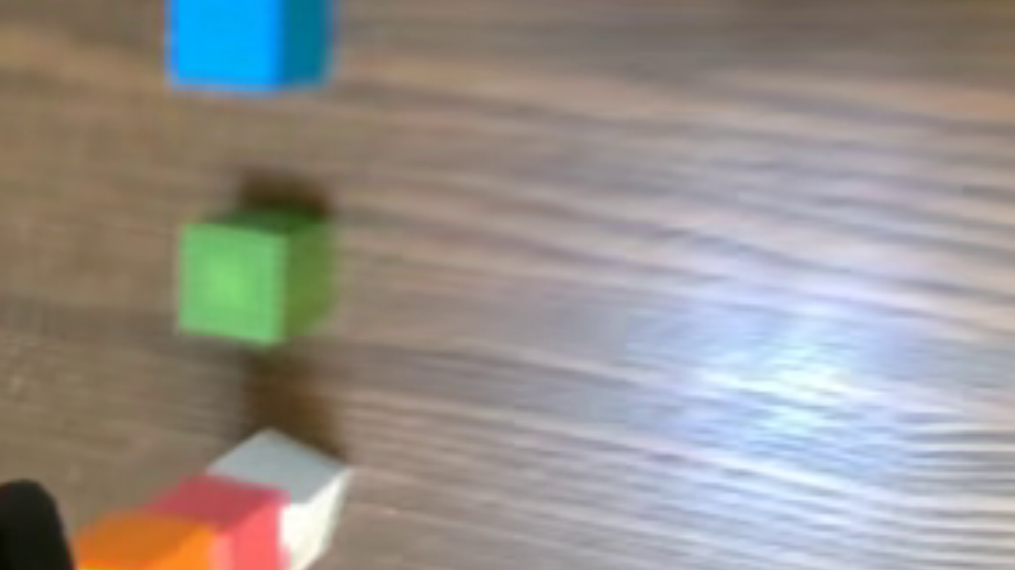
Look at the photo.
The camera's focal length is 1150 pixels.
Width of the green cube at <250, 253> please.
3.6 centimetres
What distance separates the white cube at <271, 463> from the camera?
29.1 centimetres
